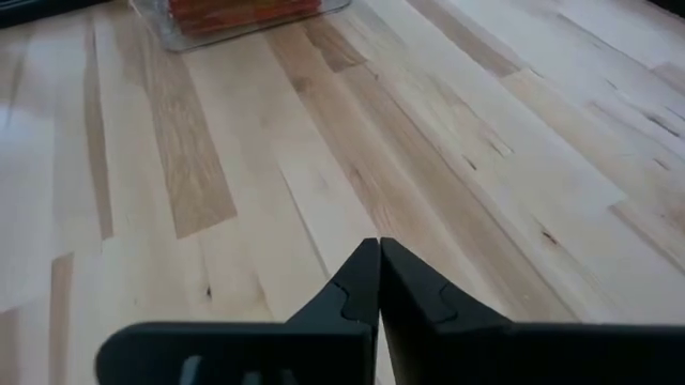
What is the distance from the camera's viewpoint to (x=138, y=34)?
16.05 inches

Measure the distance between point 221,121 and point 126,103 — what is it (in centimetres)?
10.7

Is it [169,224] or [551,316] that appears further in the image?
[169,224]

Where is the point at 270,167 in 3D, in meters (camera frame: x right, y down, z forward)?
(-0.060, -0.022, 0.284)

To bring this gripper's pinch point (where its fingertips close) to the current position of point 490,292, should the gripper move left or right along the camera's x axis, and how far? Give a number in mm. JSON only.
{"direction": "right", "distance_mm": 82}

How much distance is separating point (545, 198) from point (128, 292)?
0.984ft

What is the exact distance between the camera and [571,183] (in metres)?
0.259

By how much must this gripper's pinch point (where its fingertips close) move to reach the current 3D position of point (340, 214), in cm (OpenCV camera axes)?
(-1.2, -0.4, 14.6)

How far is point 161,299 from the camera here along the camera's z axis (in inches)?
8.96

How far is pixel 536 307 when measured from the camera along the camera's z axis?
0.691 ft

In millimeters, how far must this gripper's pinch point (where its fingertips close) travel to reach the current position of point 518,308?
149

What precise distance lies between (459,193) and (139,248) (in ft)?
0.782

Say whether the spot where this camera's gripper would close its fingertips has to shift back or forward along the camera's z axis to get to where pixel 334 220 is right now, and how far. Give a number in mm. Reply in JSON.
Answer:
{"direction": "forward", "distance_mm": 144}

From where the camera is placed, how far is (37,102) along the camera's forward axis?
0.350 meters

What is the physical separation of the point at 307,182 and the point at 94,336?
0.172 metres

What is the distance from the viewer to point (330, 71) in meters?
0.348

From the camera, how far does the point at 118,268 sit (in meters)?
0.242

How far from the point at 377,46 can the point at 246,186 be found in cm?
20.9

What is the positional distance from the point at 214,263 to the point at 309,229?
0.229 ft

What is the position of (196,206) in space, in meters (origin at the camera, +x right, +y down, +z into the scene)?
(-0.113, 0.010, 0.267)

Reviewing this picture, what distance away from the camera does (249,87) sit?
1.122ft

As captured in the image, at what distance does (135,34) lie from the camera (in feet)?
1.339

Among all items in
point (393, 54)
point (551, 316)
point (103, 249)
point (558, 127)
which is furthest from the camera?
point (393, 54)

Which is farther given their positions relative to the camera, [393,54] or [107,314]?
[393,54]

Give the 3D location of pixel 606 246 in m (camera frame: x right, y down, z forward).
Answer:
(0.176, 0.035, 0.230)

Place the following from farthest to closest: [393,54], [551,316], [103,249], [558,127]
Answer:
[393,54] → [558,127] → [103,249] → [551,316]

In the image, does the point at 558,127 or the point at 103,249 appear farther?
the point at 558,127
